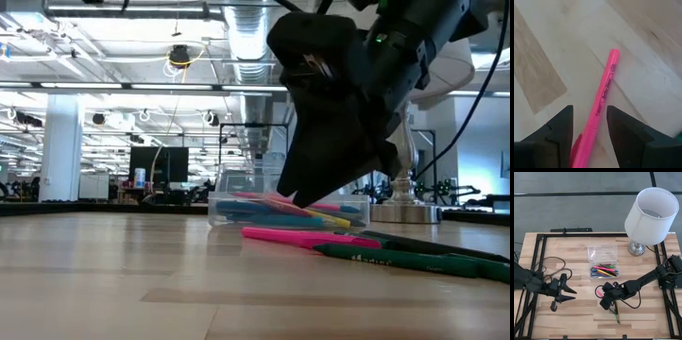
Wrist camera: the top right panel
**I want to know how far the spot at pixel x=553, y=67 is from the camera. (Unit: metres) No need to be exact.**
~0.16 m

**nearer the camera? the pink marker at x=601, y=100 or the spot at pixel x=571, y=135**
the spot at pixel x=571, y=135

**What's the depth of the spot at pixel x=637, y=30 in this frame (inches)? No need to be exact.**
~6 in

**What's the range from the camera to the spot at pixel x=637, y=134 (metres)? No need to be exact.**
~0.07 m

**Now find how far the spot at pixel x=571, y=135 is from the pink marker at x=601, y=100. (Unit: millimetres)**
~56 mm

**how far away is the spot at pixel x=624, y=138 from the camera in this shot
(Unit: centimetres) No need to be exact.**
~8 cm

